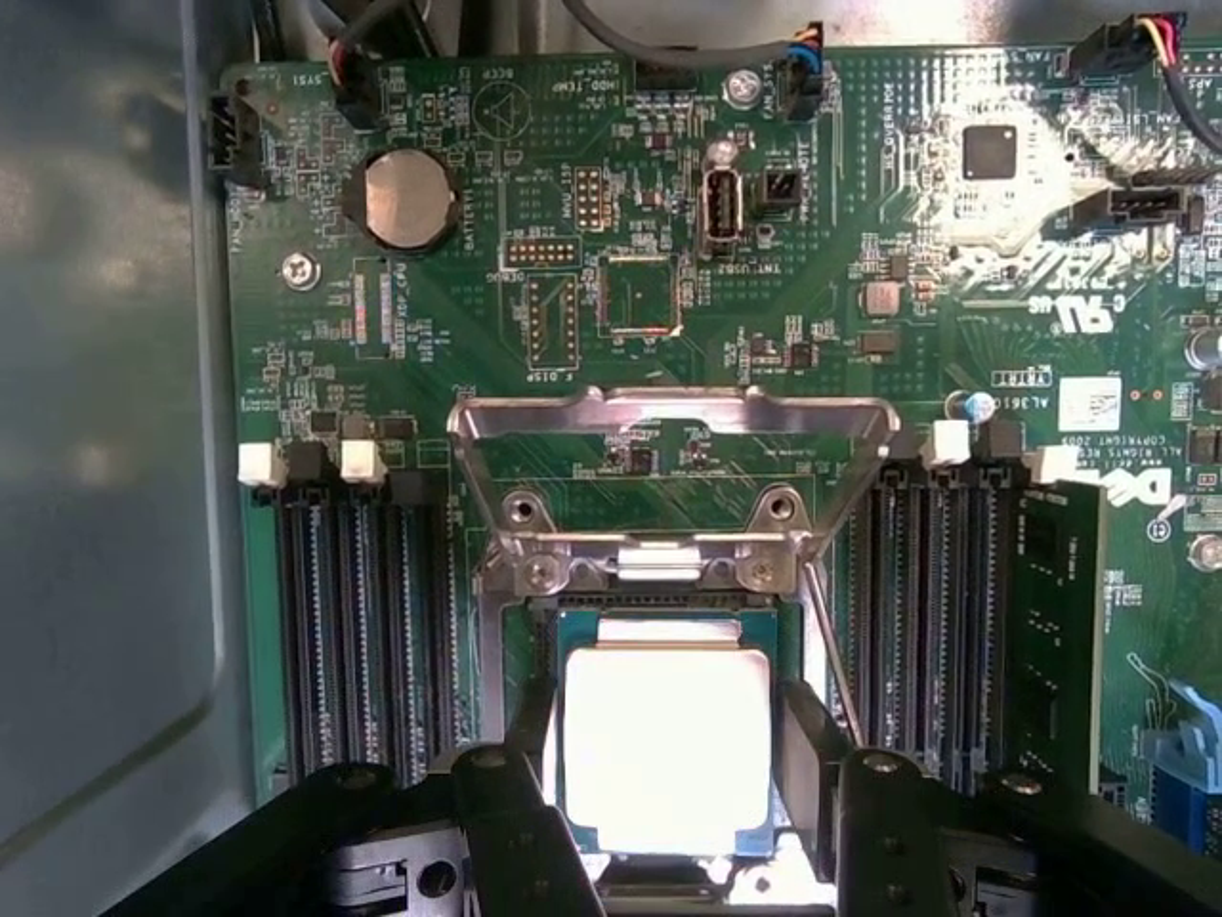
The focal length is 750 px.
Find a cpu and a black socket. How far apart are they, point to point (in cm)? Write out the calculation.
Cpu: at (665, 751), depth ≈ 14.1 cm
Black socket: at (646, 600), depth ≈ 16.0 cm
Difference across the image ≈ 2.5 cm
Depth difference = 16.0 - 14.1 = 1.9 cm
Straight-line distance = sqrt(difference across the image^2 + depth difference^2) = sqrt(2.5^2 + 1.9^2) = 3.1 cm
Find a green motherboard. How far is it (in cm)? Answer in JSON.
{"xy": [571, 287], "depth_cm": 16.2}
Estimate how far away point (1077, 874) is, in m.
0.086
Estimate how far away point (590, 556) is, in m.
0.160
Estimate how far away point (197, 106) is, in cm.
15.4
